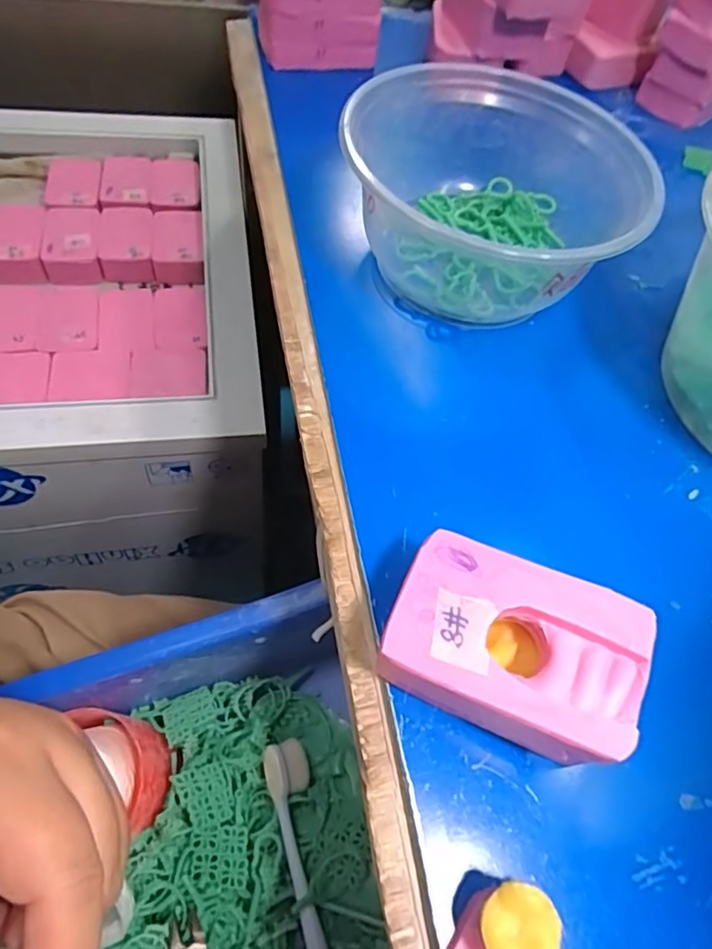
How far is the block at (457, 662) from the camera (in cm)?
17.7
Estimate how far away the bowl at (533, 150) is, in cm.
27.2
